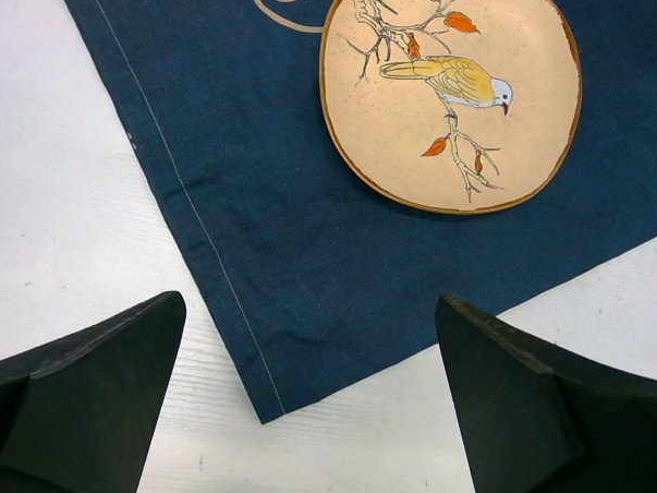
> What depth would a depth sensor at the camera report for the surface at (x=579, y=279)? Measure in cm.
34cm
> What depth does the camera see the surface at (x=64, y=93) at? Measure in cm.
29cm
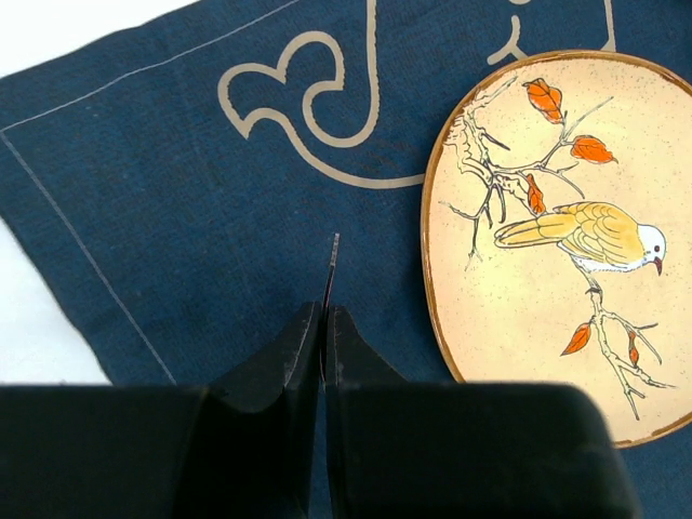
> What depth would a depth sensor at the camera report for the surface at (x=307, y=89)? Measure in cm.
20cm
> What depth does the camera see the surface at (x=213, y=283) at? Measure in cm.
19cm
